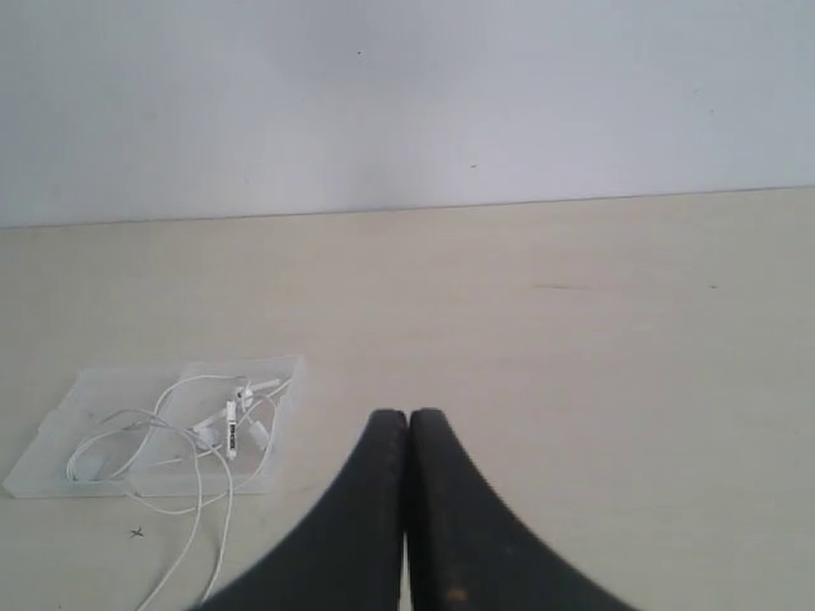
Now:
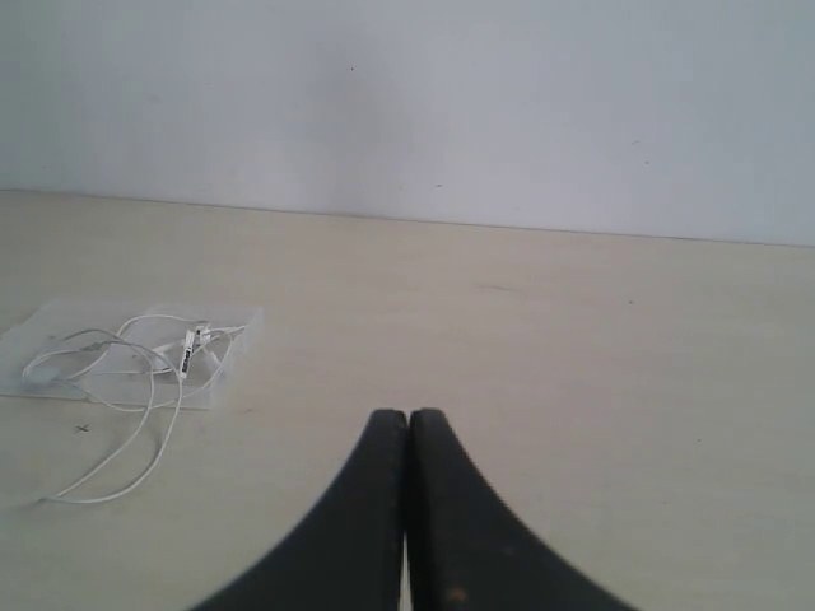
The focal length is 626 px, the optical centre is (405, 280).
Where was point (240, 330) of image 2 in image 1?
[282, 383]
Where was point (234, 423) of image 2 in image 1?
[294, 508]
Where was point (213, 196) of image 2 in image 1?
[231, 213]
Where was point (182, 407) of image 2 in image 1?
[236, 492]
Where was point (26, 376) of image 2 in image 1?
[70, 471]
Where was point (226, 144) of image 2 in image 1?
[234, 158]
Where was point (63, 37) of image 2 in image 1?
[41, 70]
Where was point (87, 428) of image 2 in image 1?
[141, 531]
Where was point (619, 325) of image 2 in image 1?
[699, 322]
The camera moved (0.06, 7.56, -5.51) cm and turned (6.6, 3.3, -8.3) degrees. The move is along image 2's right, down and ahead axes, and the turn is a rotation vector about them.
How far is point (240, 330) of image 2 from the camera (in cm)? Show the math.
In image 1: (282, 383)
Lens distortion: small
Corrected for the turn = (282, 383) rotated by (-6.6, -3.3, 8.3) degrees = (221, 438)
Parallax in y = 438 - 330 = 108 px
Pixels from centre = 438 - 280 = 158 px
Depth = (focal length · move down - pixels from centre · move ahead) / parallax = (626 · 7.56 - 158 · (-5.51)) / 108 = (4732.56 - (-870.58)) / 108 = 5603.14 / 108 = 51.9 cm
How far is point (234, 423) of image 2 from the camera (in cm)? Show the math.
In image 1: (294, 508)
Lens distortion: small
Corrected for the turn = (294, 508) rotated by (-6.6, -3.3, 8.3) degrees = (211, 575)
Parallax in y = 575 - 423 = 152 px
Pixels from centre = 575 - 280 = 295 px
Depth = (focal length · move down - pixels from centre · move ahead) / parallax = (626 · 7.56 - 295 · (-5.51)) / 152 = (4732.56 - (-1625.45)) / 152 = 6358.01 / 152 = 41.8 cm
